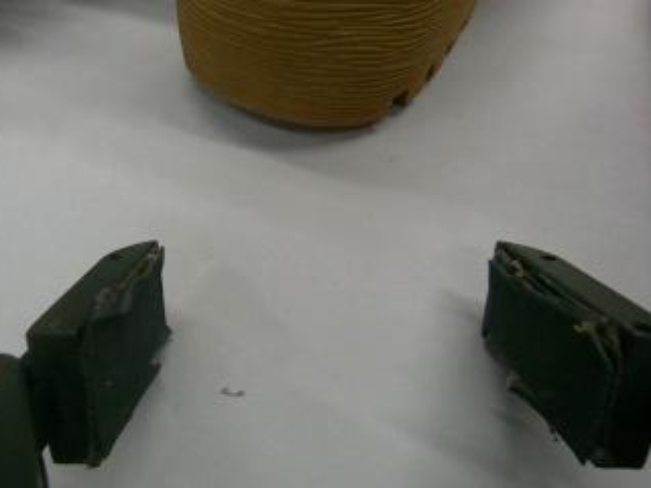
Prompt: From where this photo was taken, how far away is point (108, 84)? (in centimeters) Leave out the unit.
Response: 15.1

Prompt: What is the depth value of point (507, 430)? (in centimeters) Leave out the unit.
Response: 9.6

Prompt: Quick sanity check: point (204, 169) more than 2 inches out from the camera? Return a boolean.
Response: True

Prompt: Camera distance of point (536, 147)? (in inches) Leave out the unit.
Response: 5.7

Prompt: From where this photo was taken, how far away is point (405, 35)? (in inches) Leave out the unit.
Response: 4.8

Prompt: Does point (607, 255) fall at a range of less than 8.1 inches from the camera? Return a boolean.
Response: True

